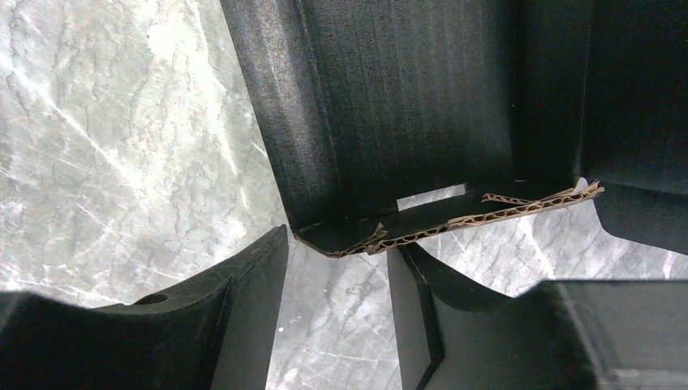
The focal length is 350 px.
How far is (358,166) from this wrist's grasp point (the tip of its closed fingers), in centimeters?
3.1

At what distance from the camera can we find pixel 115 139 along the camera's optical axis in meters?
0.139

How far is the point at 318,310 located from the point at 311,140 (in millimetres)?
90

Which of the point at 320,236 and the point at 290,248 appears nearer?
the point at 320,236

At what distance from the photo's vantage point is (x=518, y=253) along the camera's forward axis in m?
0.186

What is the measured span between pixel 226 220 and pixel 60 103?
0.248 feet

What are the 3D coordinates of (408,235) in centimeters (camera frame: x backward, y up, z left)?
(-11.8, -1.4, -1.9)

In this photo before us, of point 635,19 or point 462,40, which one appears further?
point 462,40

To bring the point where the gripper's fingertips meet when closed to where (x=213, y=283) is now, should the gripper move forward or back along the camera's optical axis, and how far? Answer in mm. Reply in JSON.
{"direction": "back", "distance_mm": 62}

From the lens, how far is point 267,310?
114 millimetres

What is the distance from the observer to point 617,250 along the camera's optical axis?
0.195 meters

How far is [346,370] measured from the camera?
0.197 m

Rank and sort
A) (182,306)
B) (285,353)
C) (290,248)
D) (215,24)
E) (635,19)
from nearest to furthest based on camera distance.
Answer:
(182,306)
(635,19)
(215,24)
(290,248)
(285,353)

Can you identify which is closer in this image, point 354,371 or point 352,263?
point 352,263

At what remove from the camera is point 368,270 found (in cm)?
17.6

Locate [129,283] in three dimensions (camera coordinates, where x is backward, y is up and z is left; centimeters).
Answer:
(-16.1, -4.1, 10.2)

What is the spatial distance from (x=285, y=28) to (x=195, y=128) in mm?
53

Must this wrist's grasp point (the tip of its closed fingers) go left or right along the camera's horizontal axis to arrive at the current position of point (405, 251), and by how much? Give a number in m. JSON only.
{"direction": "right", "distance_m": 0.023}

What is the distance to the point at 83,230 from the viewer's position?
149mm

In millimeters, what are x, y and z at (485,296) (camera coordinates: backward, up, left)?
(-74, -22, -28)

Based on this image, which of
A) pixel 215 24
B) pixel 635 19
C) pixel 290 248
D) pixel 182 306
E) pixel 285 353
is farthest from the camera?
pixel 285 353

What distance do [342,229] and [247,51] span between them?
7.6cm

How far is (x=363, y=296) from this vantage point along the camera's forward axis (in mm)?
181

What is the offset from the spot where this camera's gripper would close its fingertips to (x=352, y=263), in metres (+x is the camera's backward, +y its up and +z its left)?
(-0.024, -0.016, -0.007)

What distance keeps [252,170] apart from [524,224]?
13.7cm

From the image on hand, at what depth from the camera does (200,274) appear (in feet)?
0.314
